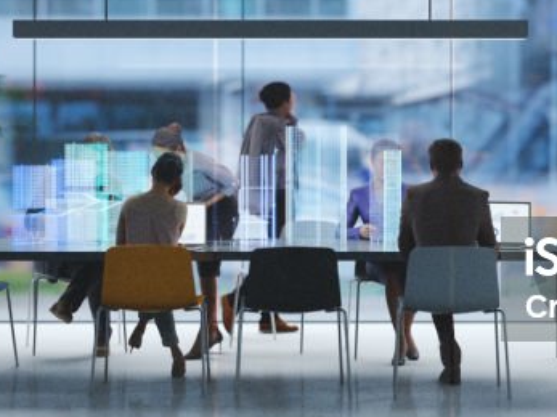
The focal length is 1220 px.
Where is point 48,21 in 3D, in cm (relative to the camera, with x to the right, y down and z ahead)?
(-131, -107, 699)

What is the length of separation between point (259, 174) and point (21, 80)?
7.32 feet

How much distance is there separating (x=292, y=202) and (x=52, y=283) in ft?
6.59

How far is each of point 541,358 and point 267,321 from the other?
6.00 feet

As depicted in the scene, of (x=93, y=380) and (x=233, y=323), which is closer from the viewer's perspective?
(x=93, y=380)

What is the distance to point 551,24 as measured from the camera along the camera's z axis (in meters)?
8.55

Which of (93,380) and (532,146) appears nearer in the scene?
(93,380)

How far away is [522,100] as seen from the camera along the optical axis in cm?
859

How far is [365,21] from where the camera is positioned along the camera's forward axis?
6.78m

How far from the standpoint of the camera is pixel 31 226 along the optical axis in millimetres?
7580

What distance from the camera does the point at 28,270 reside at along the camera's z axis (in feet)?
28.9

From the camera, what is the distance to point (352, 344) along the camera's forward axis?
7.80 meters

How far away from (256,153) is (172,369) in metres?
1.49

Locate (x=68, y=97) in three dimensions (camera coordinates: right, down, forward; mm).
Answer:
(-1499, -801, 8780)

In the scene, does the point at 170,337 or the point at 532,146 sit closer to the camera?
the point at 170,337

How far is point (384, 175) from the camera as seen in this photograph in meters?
8.10

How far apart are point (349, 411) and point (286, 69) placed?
344 centimetres

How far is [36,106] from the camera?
8.77 m

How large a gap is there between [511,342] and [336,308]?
5.63ft

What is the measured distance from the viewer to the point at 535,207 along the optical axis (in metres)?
8.63

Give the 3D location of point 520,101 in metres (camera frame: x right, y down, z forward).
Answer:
(1.73, -0.76, 8.59)
